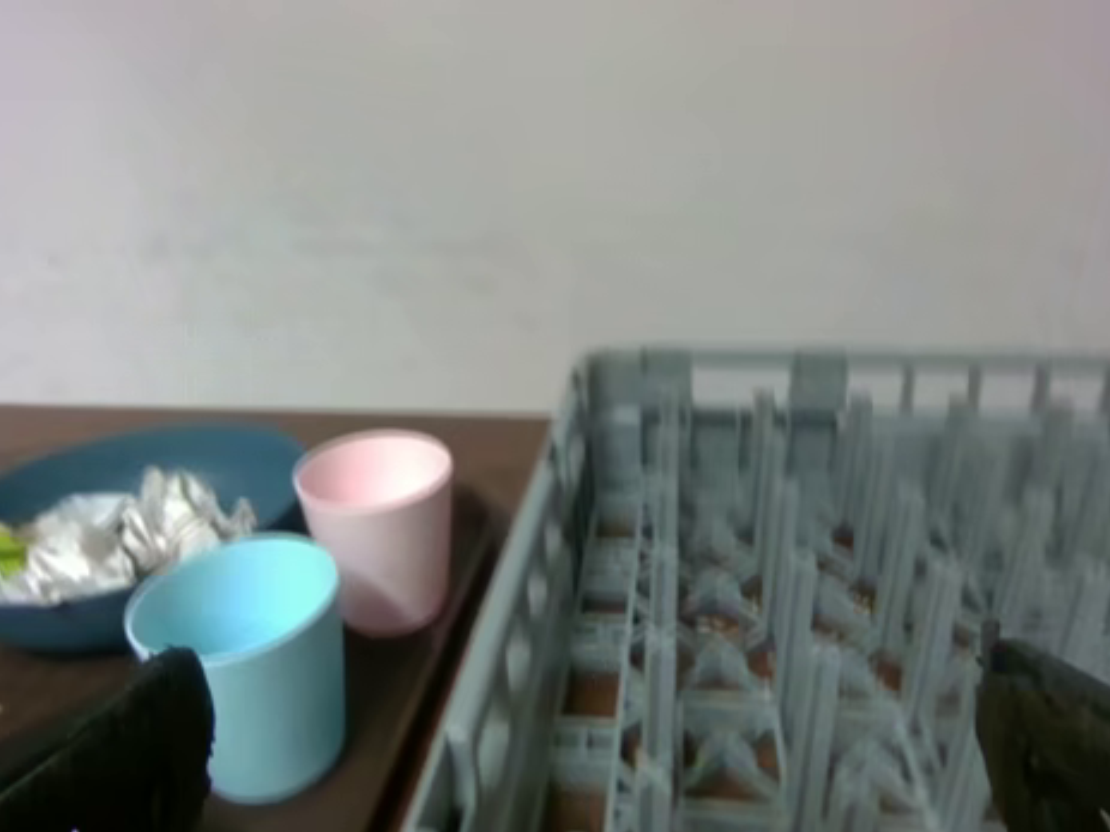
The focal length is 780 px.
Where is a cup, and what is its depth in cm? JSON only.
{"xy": [240, 607], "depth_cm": 32.4}
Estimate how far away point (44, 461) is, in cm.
48.1
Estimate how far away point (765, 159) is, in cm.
54.7
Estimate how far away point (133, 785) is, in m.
0.080
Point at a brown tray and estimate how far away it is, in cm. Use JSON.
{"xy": [17, 686], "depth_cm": 36.7}
